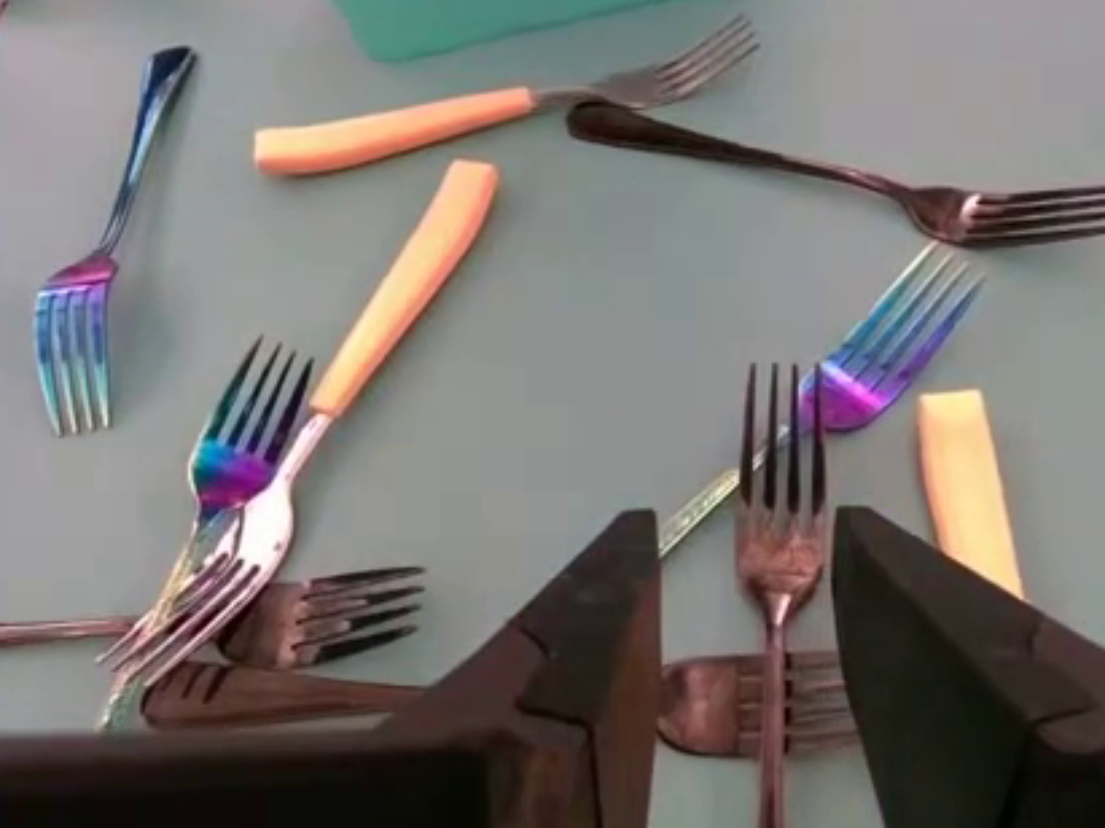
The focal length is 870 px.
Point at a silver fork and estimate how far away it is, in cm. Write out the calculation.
Position in the image: (334, 146)
Edge pixels: (259, 166), (756, 47)
Span in the image = √((756 − 259)² + (166 − 47)²) = 511 px
True span ≈ 20.6 cm
Distance from the camera = focal length × true span / span in the image = 870 × 20.6 / 511 = 35.1 cm
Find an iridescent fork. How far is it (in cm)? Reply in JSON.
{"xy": [896, 340], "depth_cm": 27.2}
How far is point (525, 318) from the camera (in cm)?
30.1
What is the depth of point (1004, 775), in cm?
6.3
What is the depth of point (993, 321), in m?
0.280
